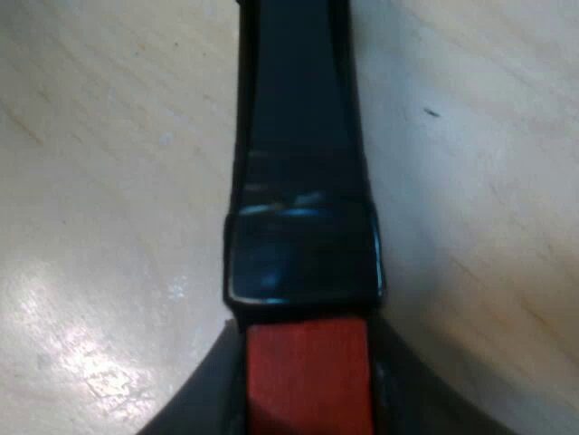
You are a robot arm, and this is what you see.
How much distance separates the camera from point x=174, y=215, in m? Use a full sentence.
The camera sees point x=174, y=215 at a depth of 0.141 m.
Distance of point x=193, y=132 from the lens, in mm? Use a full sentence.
Relative to the camera, point x=193, y=132 sits at a depth of 146 mm.
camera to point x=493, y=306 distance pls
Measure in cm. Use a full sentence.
Relative to the camera, point x=493, y=306 sits at a depth of 13.3 cm.
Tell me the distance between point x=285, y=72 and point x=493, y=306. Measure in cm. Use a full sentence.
The vector from point x=285, y=72 to point x=493, y=306 has a length of 7.7 cm.
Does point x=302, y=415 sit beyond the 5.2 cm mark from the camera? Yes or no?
Yes.
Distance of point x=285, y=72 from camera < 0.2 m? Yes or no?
Yes.
